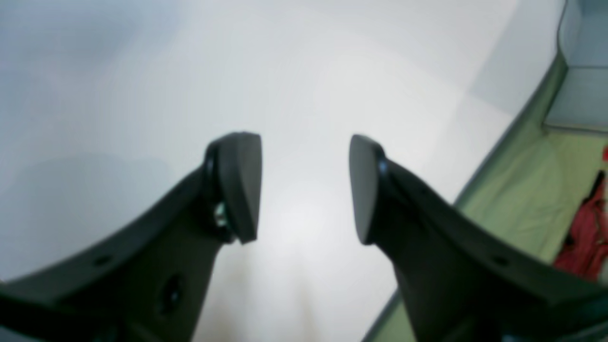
Prompt: Pixel (329, 299) — depth (millimeters)?
Response: About 282mm.

Prompt: Say the depth of pixel (181, 161). (in millimeters)
Response: About 189mm.

Prompt: Distance of pixel (405, 122) from the lens (millimeters)?
Response: About 273mm.

Prompt: Looking at this photo, what's the depth of pixel (473, 84) (millimeters)?
Response: About 307mm.

Prompt: Depth of pixel (503, 207) minus depth of pixel (320, 194) (millimeters)?
Response: About 136mm.

